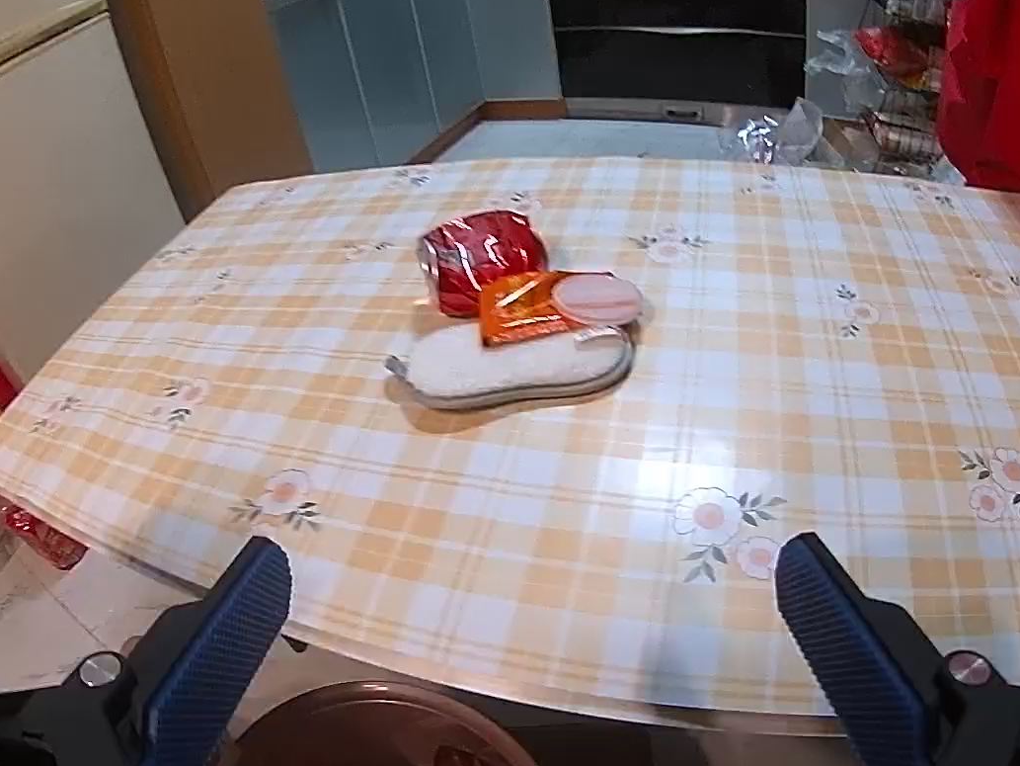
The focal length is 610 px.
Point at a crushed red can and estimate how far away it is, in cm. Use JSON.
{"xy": [481, 255], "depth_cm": 47.9}
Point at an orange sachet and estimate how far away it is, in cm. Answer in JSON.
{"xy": [525, 314], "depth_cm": 43.7}
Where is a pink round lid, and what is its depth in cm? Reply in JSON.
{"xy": [599, 299], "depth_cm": 43.8}
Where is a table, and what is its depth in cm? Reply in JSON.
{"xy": [831, 433], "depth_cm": 35.0}
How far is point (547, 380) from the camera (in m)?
0.401
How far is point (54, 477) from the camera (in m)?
0.412
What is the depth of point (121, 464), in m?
0.416
